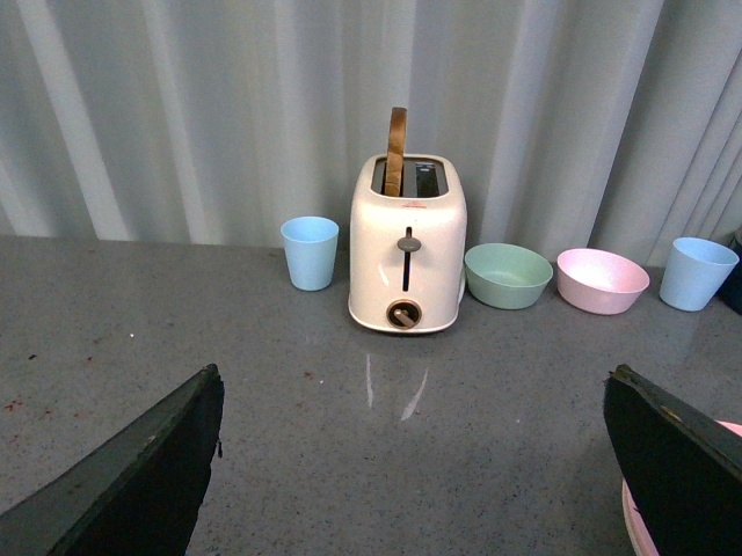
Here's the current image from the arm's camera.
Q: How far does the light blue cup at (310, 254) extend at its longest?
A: Approximately 10.6 centimeters.
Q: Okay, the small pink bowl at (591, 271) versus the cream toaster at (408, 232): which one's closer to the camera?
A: Should be the cream toaster.
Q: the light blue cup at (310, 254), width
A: 6.6 centimeters wide.
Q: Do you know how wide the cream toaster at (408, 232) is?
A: About 12.3 centimeters.
